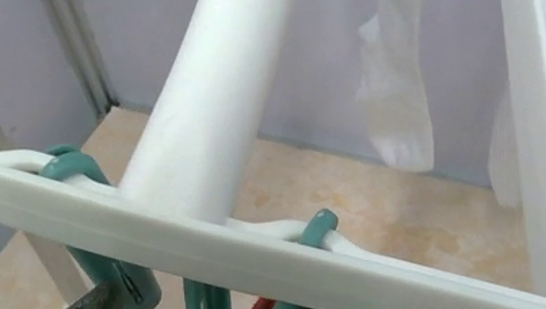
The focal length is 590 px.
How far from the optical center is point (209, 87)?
0.127m

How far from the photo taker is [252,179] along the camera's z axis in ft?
2.259

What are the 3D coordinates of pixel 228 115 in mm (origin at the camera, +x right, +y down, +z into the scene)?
(-10, -8, 125)

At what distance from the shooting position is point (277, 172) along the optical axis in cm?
69.4

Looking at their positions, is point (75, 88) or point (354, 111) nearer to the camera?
point (354, 111)

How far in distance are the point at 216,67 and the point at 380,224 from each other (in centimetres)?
52.3

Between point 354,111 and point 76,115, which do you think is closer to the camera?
point 354,111

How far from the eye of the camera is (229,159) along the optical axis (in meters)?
0.121

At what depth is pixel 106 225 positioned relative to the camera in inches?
4.05

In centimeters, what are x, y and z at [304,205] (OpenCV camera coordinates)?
(3.3, 5.7, 65.6)

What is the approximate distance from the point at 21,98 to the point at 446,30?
48.7cm

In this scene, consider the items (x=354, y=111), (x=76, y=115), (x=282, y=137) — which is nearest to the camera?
(x=354, y=111)

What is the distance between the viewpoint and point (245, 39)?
0.447ft

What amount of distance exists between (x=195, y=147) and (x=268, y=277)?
3.1 centimetres

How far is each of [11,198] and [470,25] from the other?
519 mm

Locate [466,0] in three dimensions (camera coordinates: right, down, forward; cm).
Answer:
(16.7, -13.3, 54.0)

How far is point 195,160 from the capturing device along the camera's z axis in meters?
0.116

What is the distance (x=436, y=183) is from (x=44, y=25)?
1.647 feet

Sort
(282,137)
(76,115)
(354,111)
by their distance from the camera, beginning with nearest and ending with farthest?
(354,111), (282,137), (76,115)

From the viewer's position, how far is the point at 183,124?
0.399 ft

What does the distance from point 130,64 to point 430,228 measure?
42.9 cm

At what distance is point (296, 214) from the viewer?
0.649 metres
